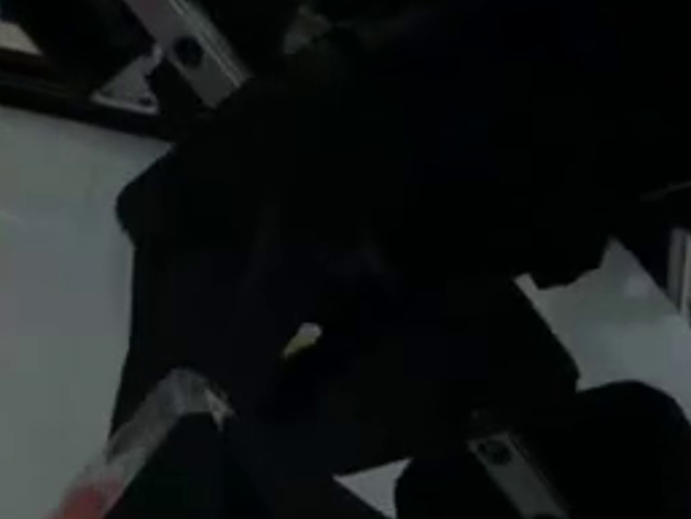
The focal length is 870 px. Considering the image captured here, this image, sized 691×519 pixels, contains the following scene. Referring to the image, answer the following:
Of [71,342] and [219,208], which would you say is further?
[71,342]

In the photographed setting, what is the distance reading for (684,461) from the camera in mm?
187

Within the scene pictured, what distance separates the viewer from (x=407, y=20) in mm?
168

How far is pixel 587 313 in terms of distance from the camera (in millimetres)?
644

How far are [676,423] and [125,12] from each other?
0.450 ft

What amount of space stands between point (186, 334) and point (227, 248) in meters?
0.02

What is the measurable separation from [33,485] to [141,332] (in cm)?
23.2

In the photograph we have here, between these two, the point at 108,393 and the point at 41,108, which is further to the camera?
the point at 41,108

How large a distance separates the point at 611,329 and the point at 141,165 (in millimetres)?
340

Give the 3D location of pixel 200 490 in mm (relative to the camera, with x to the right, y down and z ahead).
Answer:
(-14, 22, 81)

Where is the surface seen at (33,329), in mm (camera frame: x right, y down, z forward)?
(-158, 35, 422)

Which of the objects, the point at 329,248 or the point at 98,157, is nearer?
the point at 329,248

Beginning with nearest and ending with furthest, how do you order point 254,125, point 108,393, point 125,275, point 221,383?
point 221,383 < point 254,125 < point 108,393 < point 125,275

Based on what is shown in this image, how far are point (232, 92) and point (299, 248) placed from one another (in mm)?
35

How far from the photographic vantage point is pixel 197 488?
0.08 meters

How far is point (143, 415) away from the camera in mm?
129

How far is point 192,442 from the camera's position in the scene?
0.311 feet

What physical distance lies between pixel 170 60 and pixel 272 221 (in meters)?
0.04

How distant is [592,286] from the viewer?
0.69m

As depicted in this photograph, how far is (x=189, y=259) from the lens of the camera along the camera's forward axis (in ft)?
0.51

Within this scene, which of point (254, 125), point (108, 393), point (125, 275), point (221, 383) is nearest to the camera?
point (221, 383)

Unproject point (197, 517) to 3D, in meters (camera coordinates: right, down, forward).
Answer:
(-0.013, 0.023, 0.074)

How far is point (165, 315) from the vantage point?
14.5 centimetres
